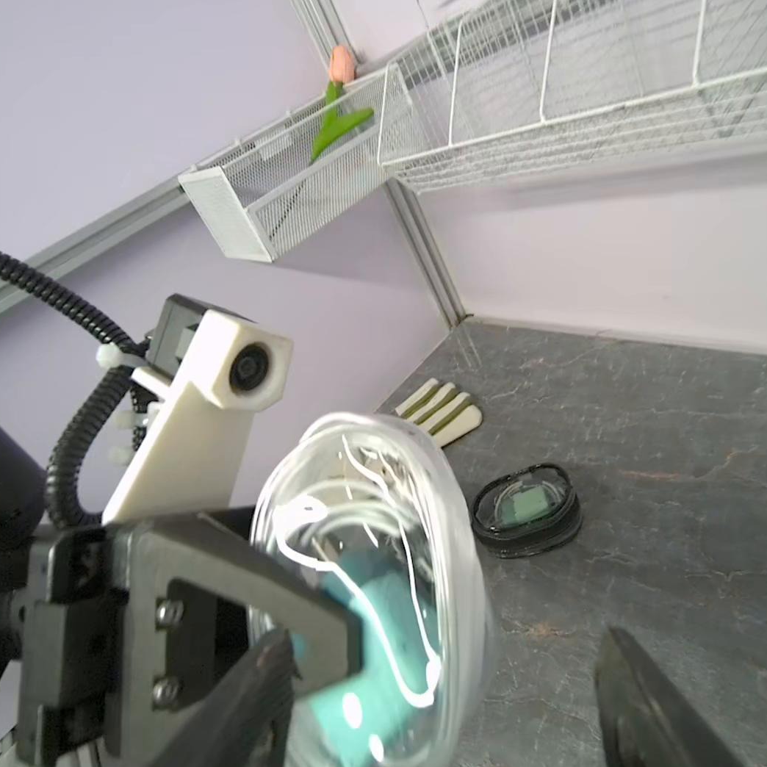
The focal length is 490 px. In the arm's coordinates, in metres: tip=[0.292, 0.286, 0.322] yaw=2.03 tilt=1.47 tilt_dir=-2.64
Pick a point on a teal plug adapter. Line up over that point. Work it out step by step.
Teal plug adapter: pixel (380, 662)
Where the gripper would land: below the picture
Error right in the picture ≈ -0.030 m
Error up in the picture ≈ 0.020 m
Picture right, in the arm's axes = (cos(yaw), sin(yaw)) = (cos(2.03), sin(2.03)) = (-0.443, 0.896)
Picture up, in the arm's axes = (-sin(yaw), cos(yaw)) = (-0.896, -0.443)
Move = error right × picture right + error up × picture up = -0.030 × (-0.443, 0.896) + 0.020 × (-0.896, -0.443) = (-0.005, -0.036) m
New position = tip + move = (0.292, 0.286) + (-0.005, -0.036) = (0.287, 0.250) m
Length of the move = √((-0.005)² + (-0.036)²) = 0.036 m
Lined up before moving (within 0.02 m)? 0.036 ≥ 0.02, so no
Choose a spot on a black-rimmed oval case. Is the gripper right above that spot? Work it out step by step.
Black-rimmed oval case: pixel (529, 509)
Where the gripper would land: below the picture
Error right in the picture ≈ -0.029 m
Error up in the picture ≈ 0.281 m
Picture right, in the arm's axes = (cos(yaw), sin(yaw)) = (cos(2.03), sin(2.03)) = (-0.443, 0.896)
Picture up, in the arm's axes = (-sin(yaw), cos(yaw)) = (-0.896, -0.443)
Move = error right × picture right + error up × picture up = -0.029 × (-0.443, 0.896) + 0.281 × (-0.896, -0.443) = (-0.239, -0.150) m
New position = tip + move = (0.292, 0.286) + (-0.239, -0.150) = (0.053, 0.136) m
Length of the move = √((-0.239)² + (-0.150)²) = 0.282 m
Lined up (within 0.02 m)? 0.282 ≥ 0.02, so no
